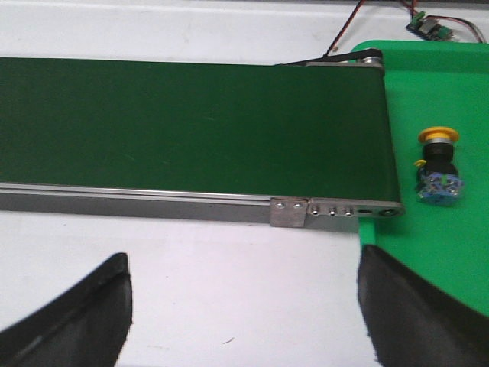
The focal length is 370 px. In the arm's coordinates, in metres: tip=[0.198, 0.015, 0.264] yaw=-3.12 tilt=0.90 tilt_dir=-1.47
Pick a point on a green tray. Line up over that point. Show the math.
Green tray: pixel (437, 80)
Spot straight below the gripper: (280, 352)
Error right in the image: about 0.203 m
Error up in the image: about 0.279 m
Image right, in the arm's axes = (cos(yaw), sin(yaw)) = (cos(-3.12), sin(-3.12)) = (-1.000, -0.022)
Image up, in the arm's axes = (-sin(yaw), cos(yaw)) = (0.022, -1.000)
Move = error right * image right + error up * image up = 0.203 * (-1.000, -0.022) + 0.279 * (0.022, -1.000) = (-0.197, -0.283) m
New position = tip + move = (0.198, 0.015) + (-0.197, -0.283) = (0.001, -0.268) m
Length of the move = sqrt((-0.197)^2 + (-0.283)^2) = 0.345 m
Lined up to begin with (within 0.02 m)? 0.345 >= 0.02, so no
